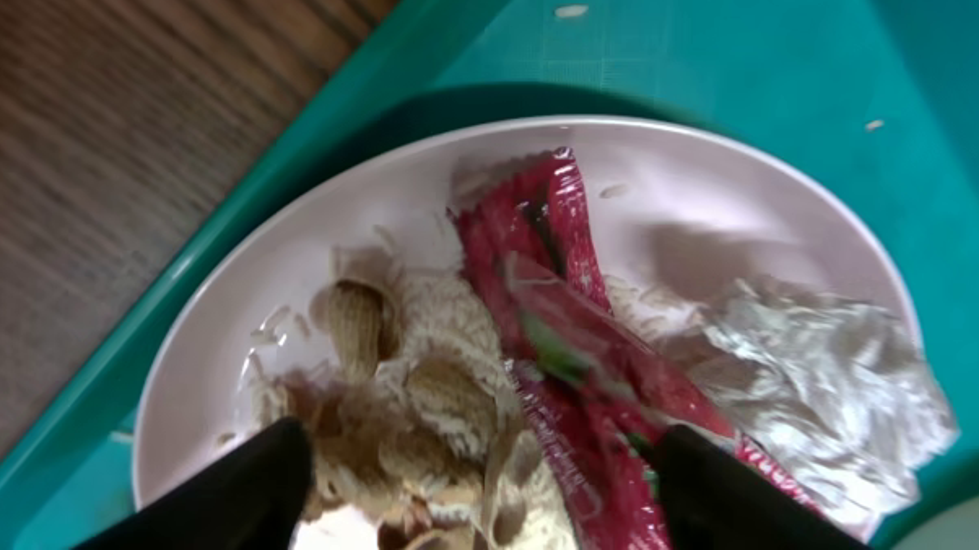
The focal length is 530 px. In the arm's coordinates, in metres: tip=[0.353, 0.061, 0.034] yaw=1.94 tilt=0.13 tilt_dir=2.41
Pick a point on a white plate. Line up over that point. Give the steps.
White plate: pixel (721, 217)
Spot straight below the gripper: (469, 355)
Gap right in the picture ≈ 0.056 m
Gap up in the picture ≈ 0.032 m
Picture right, in the arm's axes = (cos(yaw), sin(yaw)) = (cos(1.94), sin(1.94)) = (-0.361, 0.933)
Picture up, in the arm's axes = (-sin(yaw), cos(yaw)) = (-0.933, -0.361)
Move = gap right * picture right + gap up * picture up = 0.056 * (-0.361, 0.933) + 0.032 * (-0.933, -0.361) = (-0.050, 0.041) m
New position = tip + move = (0.353, 0.061) + (-0.050, 0.041) = (0.303, 0.102) m
Distance to move = sqrt((-0.050)^2 + 0.041^2) = 0.065 m
Lined up before the move (within 0.02 m)? 0.065 >= 0.02, so no
